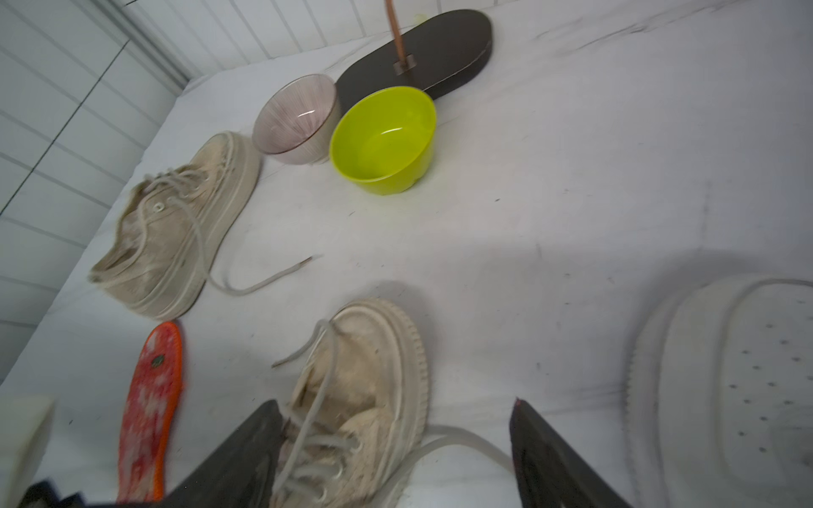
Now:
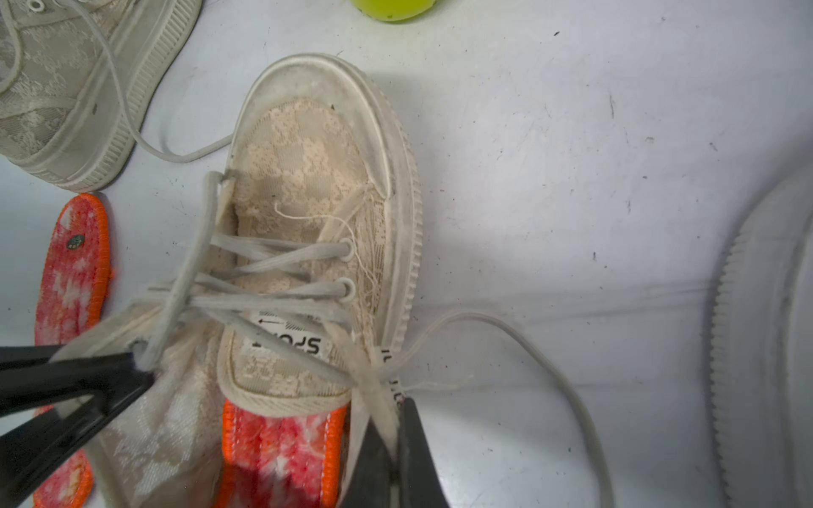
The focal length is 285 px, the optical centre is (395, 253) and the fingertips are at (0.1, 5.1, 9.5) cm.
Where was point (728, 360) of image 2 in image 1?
[636, 452]
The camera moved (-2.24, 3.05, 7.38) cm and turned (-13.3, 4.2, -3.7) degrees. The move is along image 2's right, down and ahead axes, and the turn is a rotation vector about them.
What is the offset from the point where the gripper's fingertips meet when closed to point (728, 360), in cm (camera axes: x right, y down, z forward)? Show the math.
Same point in image 1: (636, 452)
Lens distortion: small
Without the rotation = (636, 452) rotated by (13.3, -4.2, 3.7) degrees = (568, 370)
Parallax in x = 568 − 728 = -160 px
Pixels from centre = 568 − 395 = 173 px
Depth = (focal length × move right − pixels from centre × move ahead) ÷ parallax = (285 × (-2.24) − 173 × 7.38) ÷ (-160) = (-638.4 − 1276.74) ÷ (-160) = -1915.14 ÷ (-160) = 12.0 cm
Right of the camera ≈ 14.1 cm
Down from the camera ≈ 4.2 cm
Offset = (right, down, depth) − fingertips = (14.1, 4.2, 12.0) − (0.1, 5.1, 9.5) = (14.0, -0.9, 2.5) cm
Is that point where the fingertips would close? no
